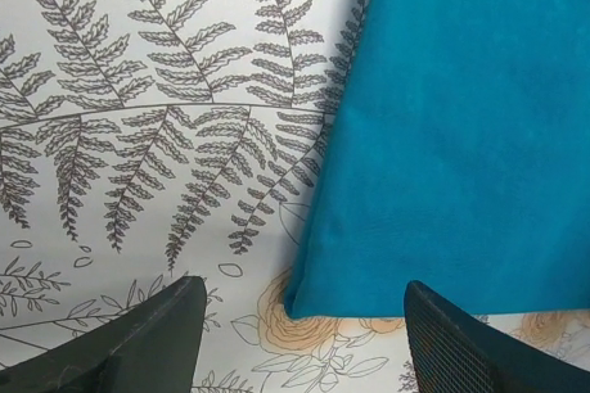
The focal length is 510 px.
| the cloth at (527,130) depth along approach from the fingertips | 65 mm. |
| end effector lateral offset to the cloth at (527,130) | Right: 83 mm. |
